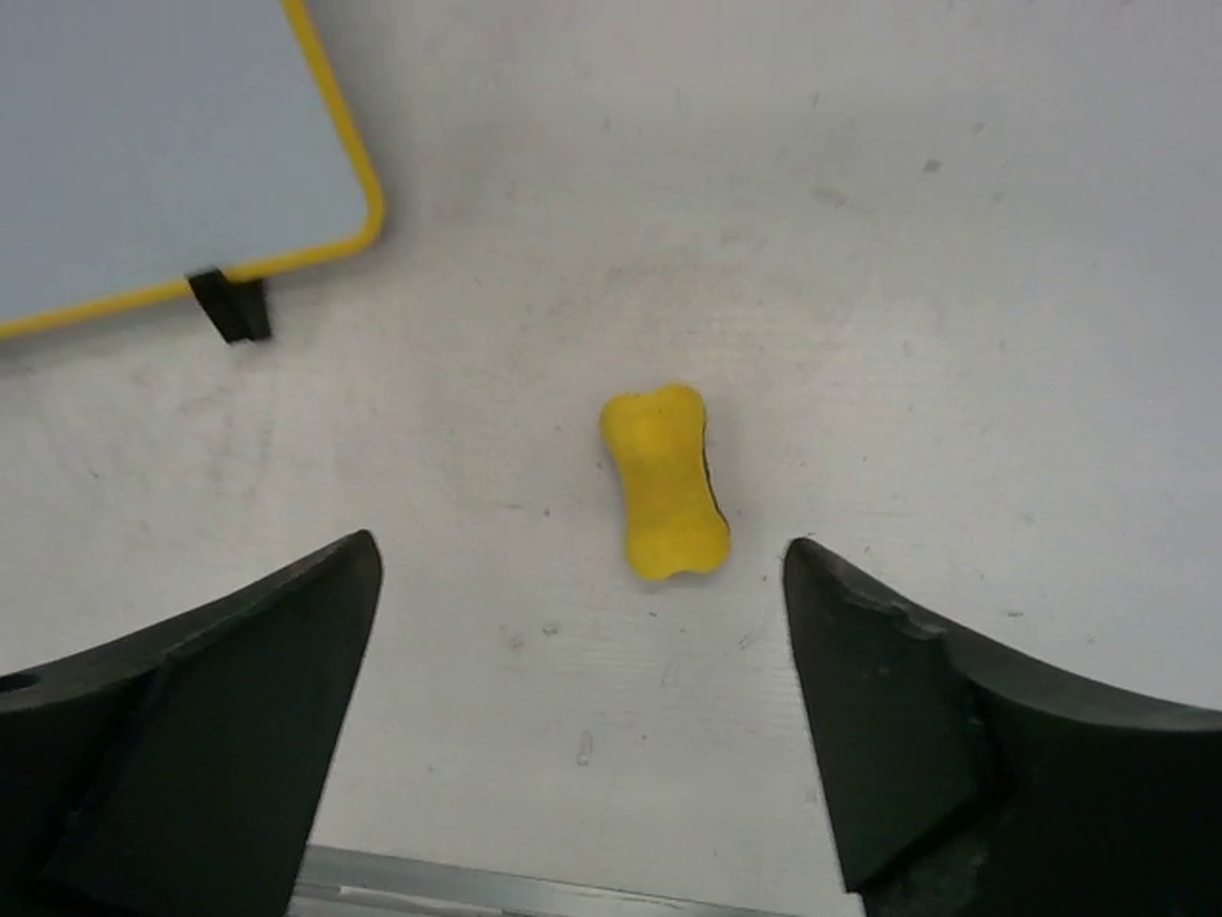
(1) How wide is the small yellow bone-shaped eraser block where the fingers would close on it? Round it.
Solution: 3 cm.
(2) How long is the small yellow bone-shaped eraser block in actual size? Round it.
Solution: 7 cm.
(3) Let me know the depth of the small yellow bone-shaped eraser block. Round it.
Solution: 28 cm.
